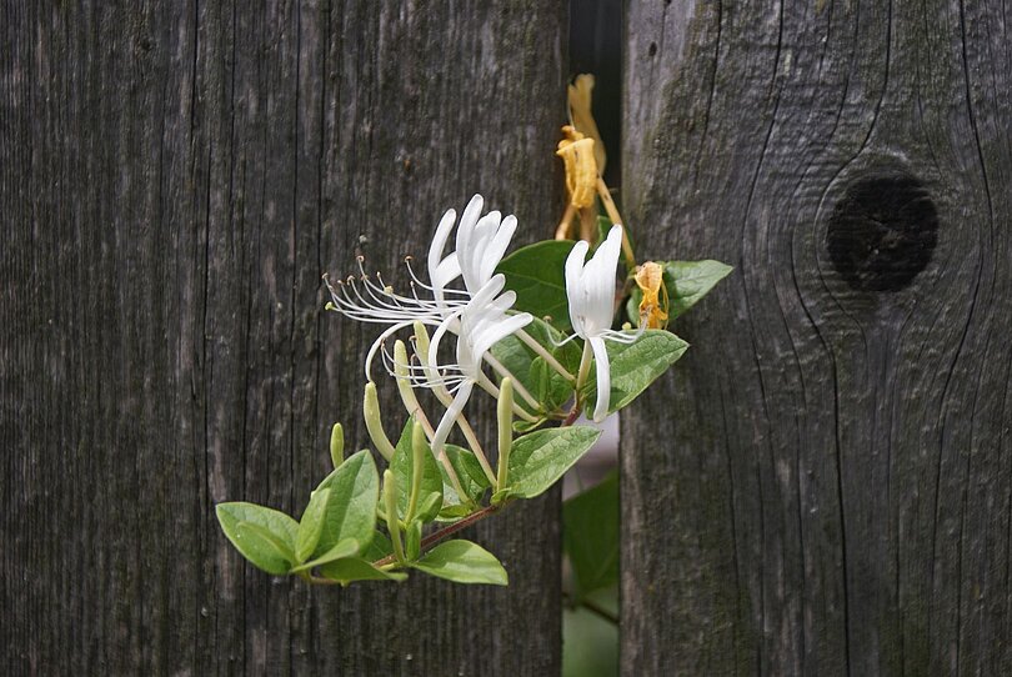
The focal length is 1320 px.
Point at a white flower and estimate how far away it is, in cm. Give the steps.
Position in the image: (596, 305)
Edges: (601, 420), (611, 227)
Size in the image = √((611 − 601)² + (420 − 227)²) = 193 px
Physical size ≈ 3.7 cm
Depth = focal length × physical size / size in the image = 1320 × 3.7 / 193 = 25.3 cm
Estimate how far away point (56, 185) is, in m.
0.337
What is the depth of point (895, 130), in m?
0.325
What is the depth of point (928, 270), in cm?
32.5
